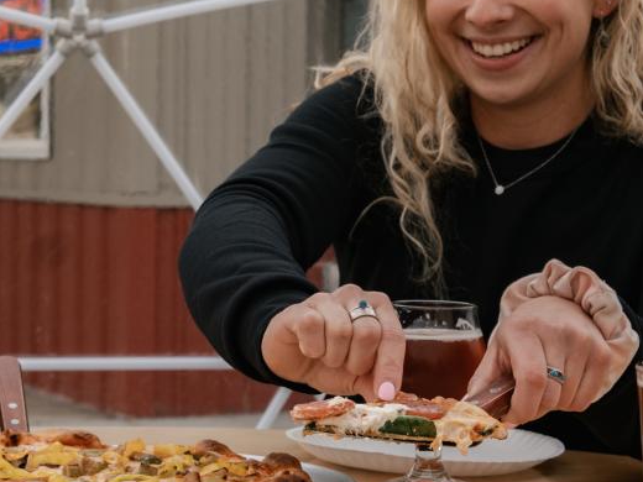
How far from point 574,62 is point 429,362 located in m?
1.31

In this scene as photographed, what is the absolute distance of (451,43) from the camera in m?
3.34

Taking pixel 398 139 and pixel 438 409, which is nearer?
pixel 438 409

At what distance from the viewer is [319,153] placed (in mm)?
3394

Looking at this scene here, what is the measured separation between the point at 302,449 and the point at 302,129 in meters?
1.00

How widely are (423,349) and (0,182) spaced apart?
5.48 m

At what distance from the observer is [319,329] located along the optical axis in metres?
2.20

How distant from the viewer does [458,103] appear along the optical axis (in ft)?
11.5

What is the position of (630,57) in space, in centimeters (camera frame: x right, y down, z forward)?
(61, -37, 332)

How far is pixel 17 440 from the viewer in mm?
2326

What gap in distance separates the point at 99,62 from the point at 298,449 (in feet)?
15.2

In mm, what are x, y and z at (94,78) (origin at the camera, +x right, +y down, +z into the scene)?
(-990, -709, 7188)

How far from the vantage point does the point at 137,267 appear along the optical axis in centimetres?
824

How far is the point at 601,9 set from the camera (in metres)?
3.41

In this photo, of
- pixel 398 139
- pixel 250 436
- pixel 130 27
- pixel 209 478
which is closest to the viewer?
pixel 209 478

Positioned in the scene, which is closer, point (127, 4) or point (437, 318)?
point (437, 318)

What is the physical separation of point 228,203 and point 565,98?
2.51 ft

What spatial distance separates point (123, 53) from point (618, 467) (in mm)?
5322

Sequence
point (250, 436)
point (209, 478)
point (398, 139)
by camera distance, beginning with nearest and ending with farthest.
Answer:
point (209, 478), point (250, 436), point (398, 139)

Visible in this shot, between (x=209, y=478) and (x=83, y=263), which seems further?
(x=83, y=263)

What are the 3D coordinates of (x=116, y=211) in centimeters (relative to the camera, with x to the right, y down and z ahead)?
(-101, -14, 816)

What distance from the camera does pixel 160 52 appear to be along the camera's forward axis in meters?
7.59

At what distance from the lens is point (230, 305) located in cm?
271
